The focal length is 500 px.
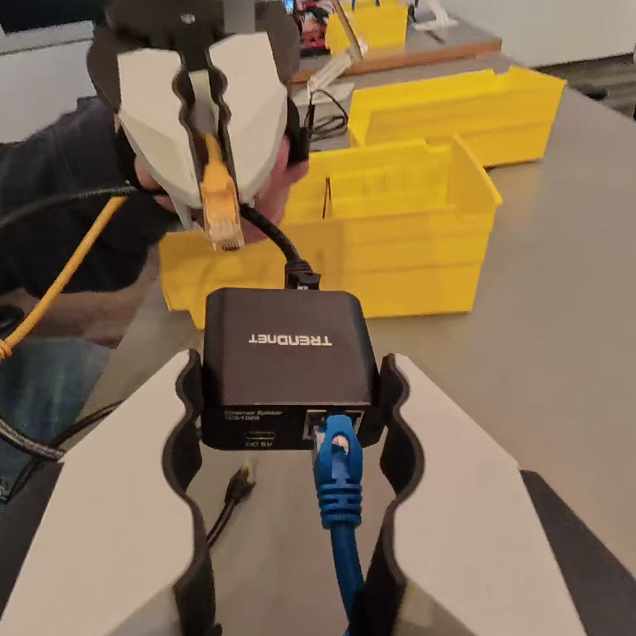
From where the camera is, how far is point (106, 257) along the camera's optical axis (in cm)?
38.3

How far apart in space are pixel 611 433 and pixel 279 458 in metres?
0.22

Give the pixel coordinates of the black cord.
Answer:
(298,272)

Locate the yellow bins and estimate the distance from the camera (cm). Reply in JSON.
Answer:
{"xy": [404, 224], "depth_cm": 42.3}

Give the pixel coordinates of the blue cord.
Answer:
(337, 486)

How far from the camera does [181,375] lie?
11.6 cm

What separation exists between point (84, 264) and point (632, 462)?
0.41m

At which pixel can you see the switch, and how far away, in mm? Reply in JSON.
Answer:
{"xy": [286, 352], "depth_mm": 145}

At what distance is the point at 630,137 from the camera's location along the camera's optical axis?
893 millimetres

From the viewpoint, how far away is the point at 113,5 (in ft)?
0.83

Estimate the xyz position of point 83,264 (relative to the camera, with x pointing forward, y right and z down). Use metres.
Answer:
(0.386, -0.183, -0.036)

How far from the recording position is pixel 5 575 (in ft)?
0.20

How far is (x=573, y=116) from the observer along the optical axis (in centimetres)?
103.6

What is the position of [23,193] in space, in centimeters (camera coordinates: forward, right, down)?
(37.1, -21.6, -8.5)

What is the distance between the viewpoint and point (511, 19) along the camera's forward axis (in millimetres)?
4812

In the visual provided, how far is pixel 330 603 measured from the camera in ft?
0.79
